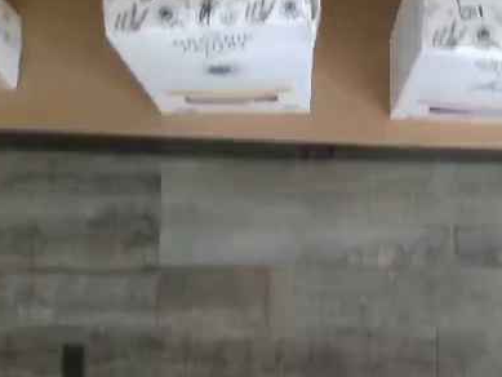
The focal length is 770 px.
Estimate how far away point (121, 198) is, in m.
0.69
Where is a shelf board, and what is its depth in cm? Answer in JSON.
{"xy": [79, 91], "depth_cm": 62.6}
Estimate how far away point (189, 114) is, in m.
0.63
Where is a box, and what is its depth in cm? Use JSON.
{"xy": [210, 7], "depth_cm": 44.6}
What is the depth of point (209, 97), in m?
0.58
